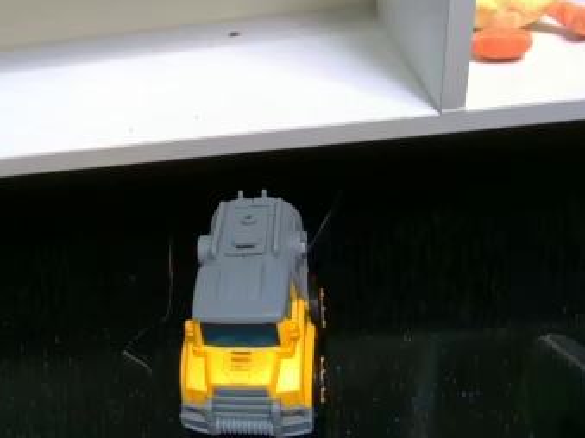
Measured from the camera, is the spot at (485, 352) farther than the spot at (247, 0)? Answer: no
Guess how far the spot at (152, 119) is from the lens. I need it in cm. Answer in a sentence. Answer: The camera sees the spot at (152, 119) at a depth of 31.9 cm.
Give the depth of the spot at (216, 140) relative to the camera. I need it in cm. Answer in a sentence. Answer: From the lens, the spot at (216, 140) is about 30.1 cm away.
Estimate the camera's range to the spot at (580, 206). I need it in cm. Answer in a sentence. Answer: From the look of it, the spot at (580, 206) is 38.9 cm from the camera.
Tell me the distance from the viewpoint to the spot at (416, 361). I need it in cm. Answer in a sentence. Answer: The range from the camera to the spot at (416, 361) is 29.2 cm.
